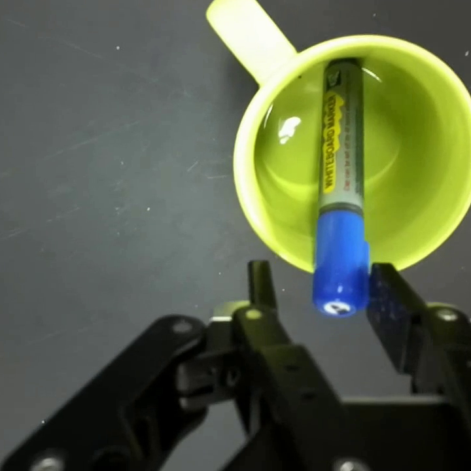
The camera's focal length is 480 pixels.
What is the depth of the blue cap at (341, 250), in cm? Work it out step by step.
True span ≈ 4.0 cm
Edges: (339, 316), (343, 210)
Apparent span = √((343 − 339)² + (316 − 210)²) = 106 px
Distance from the camera = focal length × true span / apparent span = 480 × 4.0 / 106 = 18.1 cm
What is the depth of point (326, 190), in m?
0.19
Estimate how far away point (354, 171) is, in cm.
19.2
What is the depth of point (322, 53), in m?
0.16
